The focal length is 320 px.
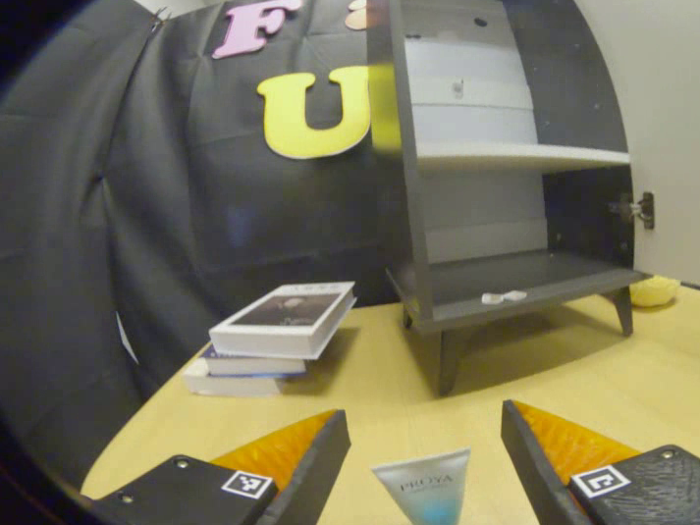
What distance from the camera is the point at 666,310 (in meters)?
0.409

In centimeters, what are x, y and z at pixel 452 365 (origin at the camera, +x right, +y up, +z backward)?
(13.3, -16.1, -38.9)

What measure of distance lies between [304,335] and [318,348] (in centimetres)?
4.5

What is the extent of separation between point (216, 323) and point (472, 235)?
79.1cm

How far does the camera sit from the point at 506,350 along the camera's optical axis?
1.594 ft

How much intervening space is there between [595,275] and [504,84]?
0.534 meters

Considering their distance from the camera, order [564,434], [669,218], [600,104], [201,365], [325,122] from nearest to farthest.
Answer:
1. [564,434]
2. [669,218]
3. [600,104]
4. [201,365]
5. [325,122]

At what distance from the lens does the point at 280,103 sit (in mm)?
831

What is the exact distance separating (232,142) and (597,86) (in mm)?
935

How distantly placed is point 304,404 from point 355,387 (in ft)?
0.302

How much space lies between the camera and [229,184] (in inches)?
33.91

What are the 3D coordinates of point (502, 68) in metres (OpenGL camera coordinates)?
(0.328, 0.533, -0.547)

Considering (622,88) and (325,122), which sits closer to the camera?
(622,88)

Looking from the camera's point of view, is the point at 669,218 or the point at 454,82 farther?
the point at 454,82

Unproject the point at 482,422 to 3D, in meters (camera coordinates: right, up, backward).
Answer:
(0.156, -0.235, -0.326)

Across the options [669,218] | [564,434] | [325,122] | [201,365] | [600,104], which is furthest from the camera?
[325,122]

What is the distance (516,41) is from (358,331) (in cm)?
93.7

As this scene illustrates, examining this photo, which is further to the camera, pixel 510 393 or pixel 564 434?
pixel 510 393

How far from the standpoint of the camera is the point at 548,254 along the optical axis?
1.789 feet

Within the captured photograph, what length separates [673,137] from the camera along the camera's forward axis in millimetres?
222

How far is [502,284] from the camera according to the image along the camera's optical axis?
419mm

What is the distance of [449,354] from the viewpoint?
1.263 feet

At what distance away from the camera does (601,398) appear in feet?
0.911
